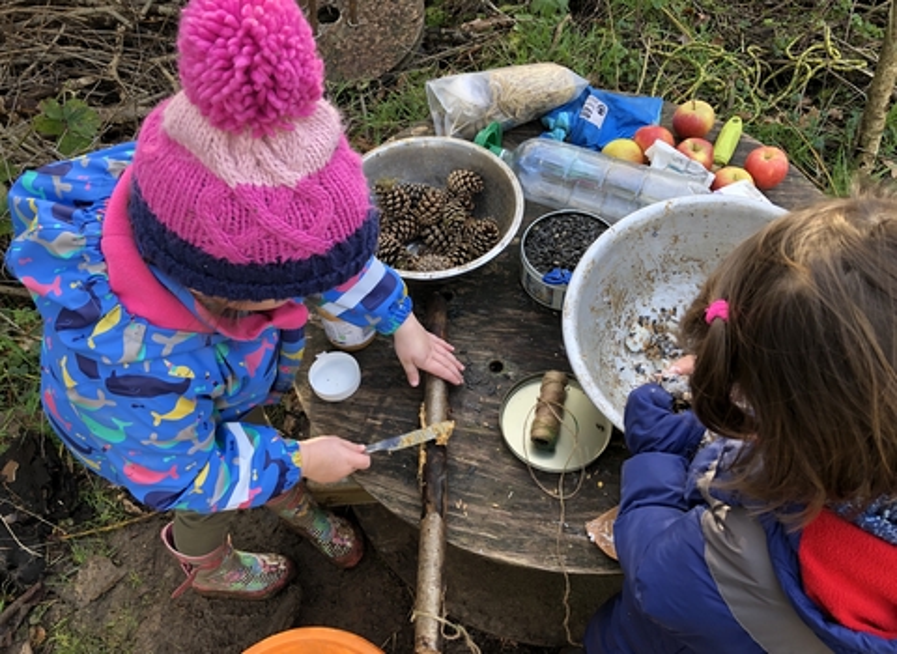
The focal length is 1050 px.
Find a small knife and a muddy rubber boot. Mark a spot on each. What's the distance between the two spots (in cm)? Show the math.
Small knife: at (413, 438), depth ≈ 119.0 cm
Muddy rubber boot: at (230, 572), depth ≈ 144.0 cm
Gap in the image plane ≈ 33.5 cm
Depth gap = 144.0 - 119.0 = 25.0 cm
Straight-line distance = √(gap in the image plane² + depth gap²) = √(33.5² + 25.0²) = 41.8 cm
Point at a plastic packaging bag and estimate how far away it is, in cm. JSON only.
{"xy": [499, 98], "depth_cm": 144.6}
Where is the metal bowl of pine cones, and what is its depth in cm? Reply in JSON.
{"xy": [441, 206], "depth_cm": 134.6}
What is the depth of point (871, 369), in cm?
87.4
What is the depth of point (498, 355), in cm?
127.3
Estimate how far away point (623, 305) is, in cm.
131.9
